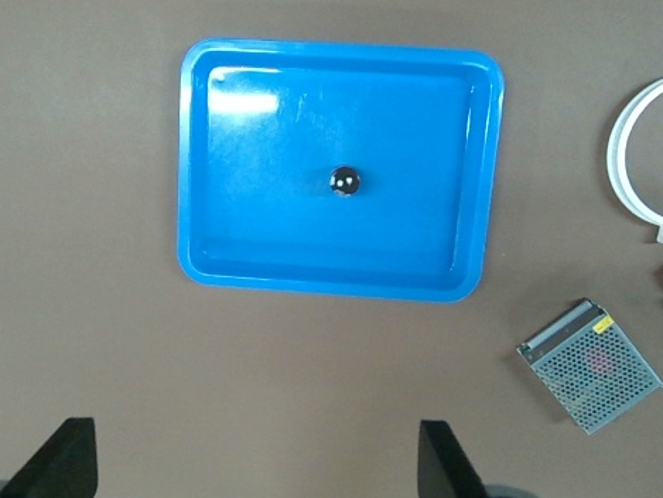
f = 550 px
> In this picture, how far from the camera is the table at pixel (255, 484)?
69.2 cm.
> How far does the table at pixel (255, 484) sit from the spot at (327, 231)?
33.9 cm.
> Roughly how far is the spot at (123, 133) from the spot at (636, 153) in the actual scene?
56.4 cm.
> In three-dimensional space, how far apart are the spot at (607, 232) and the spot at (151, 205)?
51.4 cm.
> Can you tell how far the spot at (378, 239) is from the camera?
62.8 cm.
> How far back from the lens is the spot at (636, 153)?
61.3 cm.
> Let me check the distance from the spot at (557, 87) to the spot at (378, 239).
25.0 cm.
